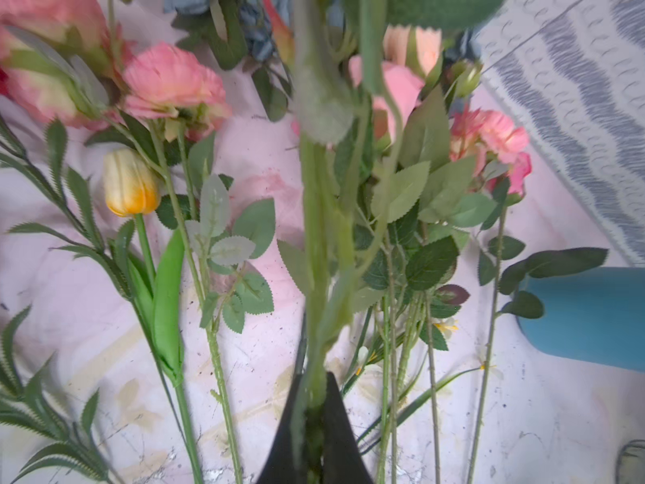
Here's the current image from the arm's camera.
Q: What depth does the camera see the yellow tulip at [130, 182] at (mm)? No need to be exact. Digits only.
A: 175
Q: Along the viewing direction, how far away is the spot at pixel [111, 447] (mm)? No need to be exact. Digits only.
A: 184
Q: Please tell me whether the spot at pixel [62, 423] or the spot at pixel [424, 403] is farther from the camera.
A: spot at pixel [424, 403]
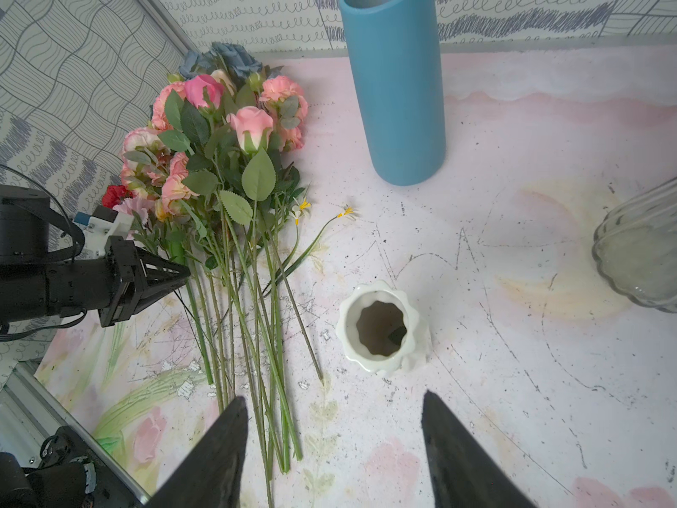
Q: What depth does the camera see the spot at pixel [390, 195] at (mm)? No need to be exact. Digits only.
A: 399
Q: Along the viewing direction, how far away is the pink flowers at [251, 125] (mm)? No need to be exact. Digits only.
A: 376
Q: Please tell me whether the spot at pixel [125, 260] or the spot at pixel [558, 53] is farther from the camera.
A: spot at pixel [558, 53]
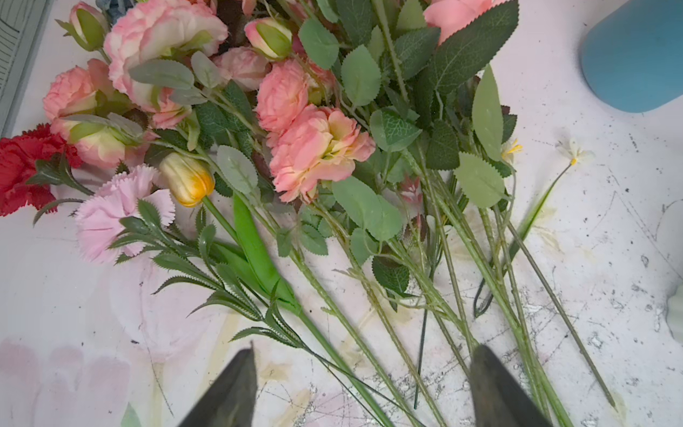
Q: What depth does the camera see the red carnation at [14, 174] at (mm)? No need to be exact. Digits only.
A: 270
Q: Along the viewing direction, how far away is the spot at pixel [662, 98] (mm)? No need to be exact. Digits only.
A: 307
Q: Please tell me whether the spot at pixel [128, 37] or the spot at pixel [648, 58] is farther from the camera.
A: spot at pixel [648, 58]
